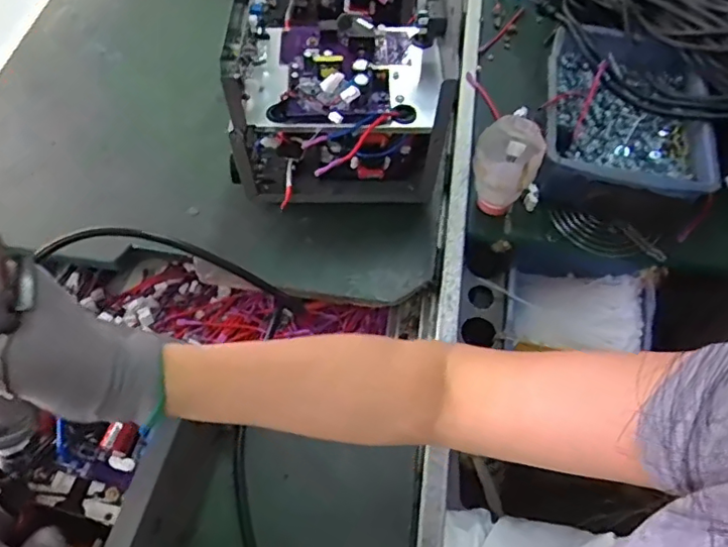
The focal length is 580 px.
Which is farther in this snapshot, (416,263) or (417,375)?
(416,263)

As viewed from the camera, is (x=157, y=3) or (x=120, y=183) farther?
(x=157, y=3)

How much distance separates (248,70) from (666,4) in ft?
1.627

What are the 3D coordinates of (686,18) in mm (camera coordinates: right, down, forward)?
(367, -290, 662)

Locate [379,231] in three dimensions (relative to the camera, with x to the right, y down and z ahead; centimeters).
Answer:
(1.8, -4.8, 67.3)

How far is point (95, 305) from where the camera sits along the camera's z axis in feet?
2.231

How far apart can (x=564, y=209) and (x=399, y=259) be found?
19.9 centimetres

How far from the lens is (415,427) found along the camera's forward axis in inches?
15.46

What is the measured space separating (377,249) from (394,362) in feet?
0.960

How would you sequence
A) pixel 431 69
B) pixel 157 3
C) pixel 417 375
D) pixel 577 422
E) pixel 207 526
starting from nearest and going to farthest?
pixel 577 422 < pixel 417 375 < pixel 207 526 < pixel 431 69 < pixel 157 3

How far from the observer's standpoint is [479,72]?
2.621 ft

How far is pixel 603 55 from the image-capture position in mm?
725

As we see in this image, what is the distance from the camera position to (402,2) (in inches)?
29.94

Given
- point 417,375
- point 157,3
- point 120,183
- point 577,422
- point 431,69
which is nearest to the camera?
point 577,422

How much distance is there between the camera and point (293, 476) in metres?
0.539

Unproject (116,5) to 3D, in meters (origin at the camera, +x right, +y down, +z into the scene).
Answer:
(-0.383, -0.414, 0.899)

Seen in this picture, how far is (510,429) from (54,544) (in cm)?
28.6

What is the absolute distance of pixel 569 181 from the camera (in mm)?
637

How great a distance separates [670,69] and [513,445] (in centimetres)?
54.2

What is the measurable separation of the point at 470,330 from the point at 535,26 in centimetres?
45.7

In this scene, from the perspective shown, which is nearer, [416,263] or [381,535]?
[381,535]

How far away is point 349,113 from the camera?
55.4 cm

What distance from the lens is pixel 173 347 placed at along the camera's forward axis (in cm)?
35.4
